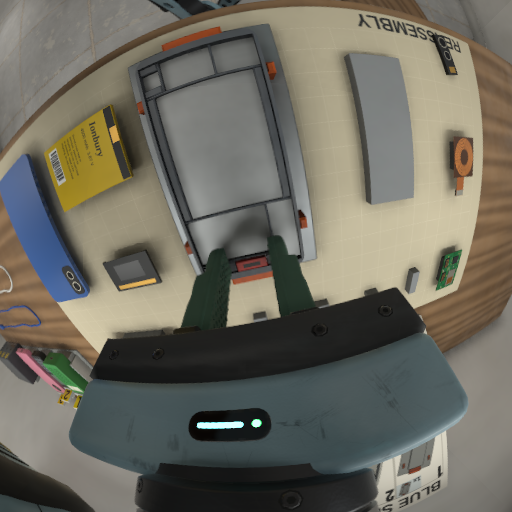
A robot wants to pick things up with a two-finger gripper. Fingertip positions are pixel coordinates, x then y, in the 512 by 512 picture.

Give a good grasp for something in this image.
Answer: [[423, 281], [463, 256]]

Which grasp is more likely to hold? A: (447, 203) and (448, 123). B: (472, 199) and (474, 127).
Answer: A

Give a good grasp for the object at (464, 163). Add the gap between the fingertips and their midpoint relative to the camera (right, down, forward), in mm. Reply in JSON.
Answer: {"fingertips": [[433, 177], [476, 138]], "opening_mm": 90, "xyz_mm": [198, -98, 135]}

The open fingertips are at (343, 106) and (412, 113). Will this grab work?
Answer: Yes

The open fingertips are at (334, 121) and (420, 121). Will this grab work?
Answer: Yes

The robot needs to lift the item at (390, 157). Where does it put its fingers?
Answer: [[346, 130], [415, 128]]

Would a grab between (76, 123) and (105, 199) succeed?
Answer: Yes

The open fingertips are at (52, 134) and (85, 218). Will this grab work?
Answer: Yes

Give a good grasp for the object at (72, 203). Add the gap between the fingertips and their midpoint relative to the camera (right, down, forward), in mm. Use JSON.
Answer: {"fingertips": [[77, 117], [105, 204]], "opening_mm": 82, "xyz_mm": [-136, -78, 131]}

